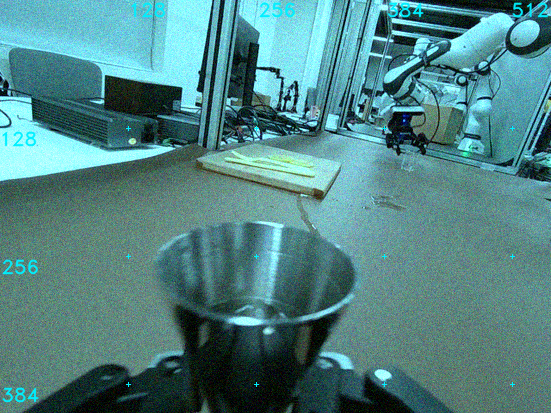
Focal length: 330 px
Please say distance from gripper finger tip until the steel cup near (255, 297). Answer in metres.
0.052 m
